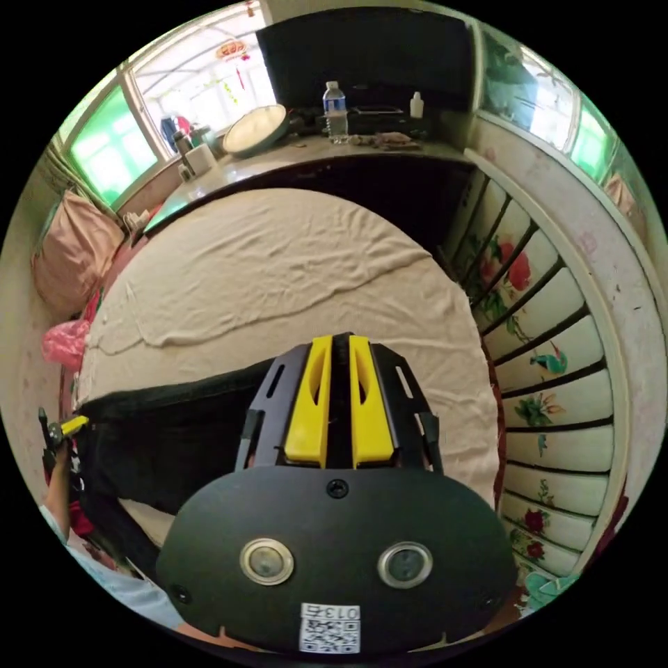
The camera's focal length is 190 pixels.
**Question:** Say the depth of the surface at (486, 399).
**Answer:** About 20.9 centimetres.

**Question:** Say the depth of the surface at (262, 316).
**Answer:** About 30.2 centimetres.

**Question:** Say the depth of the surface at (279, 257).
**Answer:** About 34.6 centimetres.

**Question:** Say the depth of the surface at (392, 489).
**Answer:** About 4.3 centimetres.

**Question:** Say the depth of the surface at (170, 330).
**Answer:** About 32.3 centimetres.

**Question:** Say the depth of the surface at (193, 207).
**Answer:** About 51.2 centimetres.

